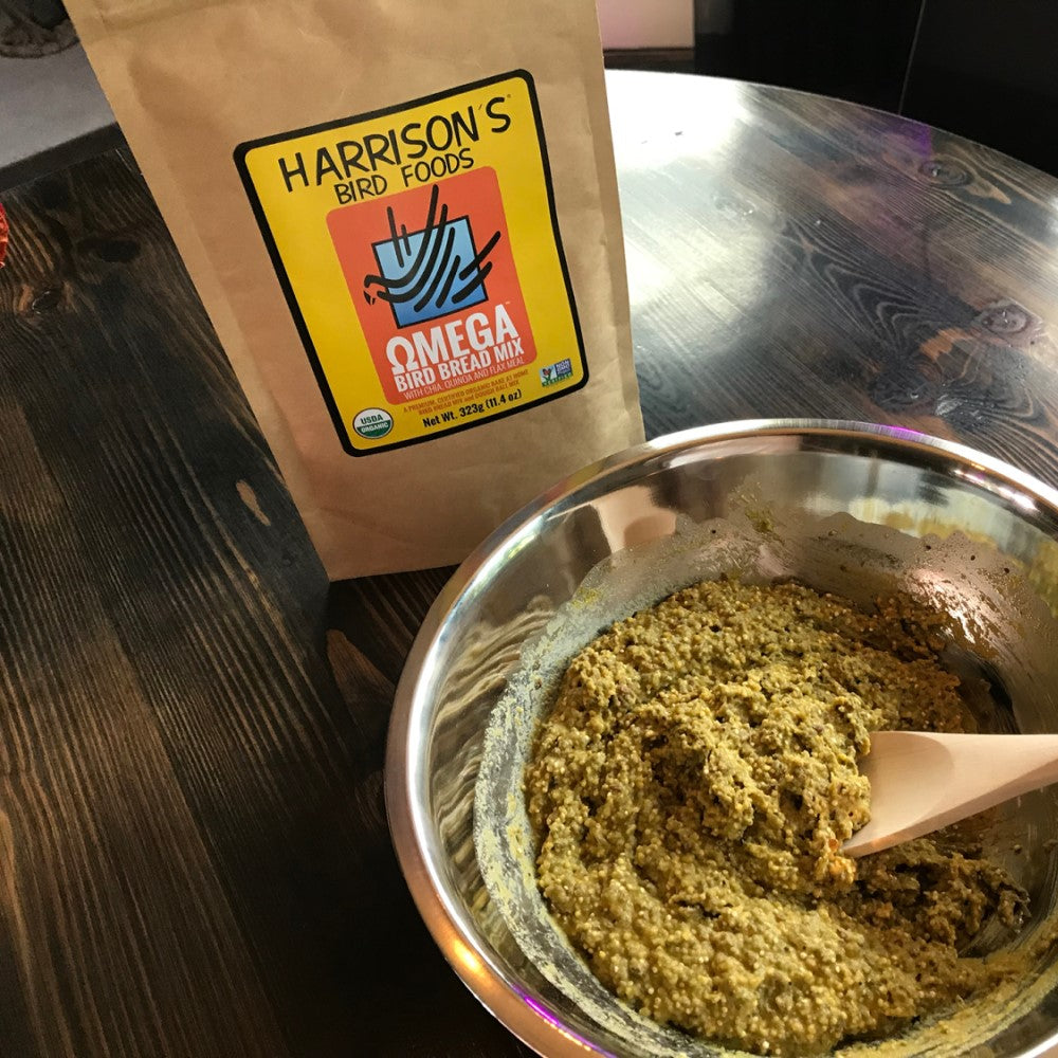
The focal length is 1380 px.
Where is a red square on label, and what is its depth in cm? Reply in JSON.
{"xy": [435, 286], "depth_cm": 45.8}
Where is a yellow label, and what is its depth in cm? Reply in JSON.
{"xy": [422, 262], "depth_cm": 45.2}
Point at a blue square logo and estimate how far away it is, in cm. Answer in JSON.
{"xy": [431, 271], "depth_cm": 45.5}
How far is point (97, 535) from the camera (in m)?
0.546
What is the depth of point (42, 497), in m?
0.560
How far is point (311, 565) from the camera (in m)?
0.532
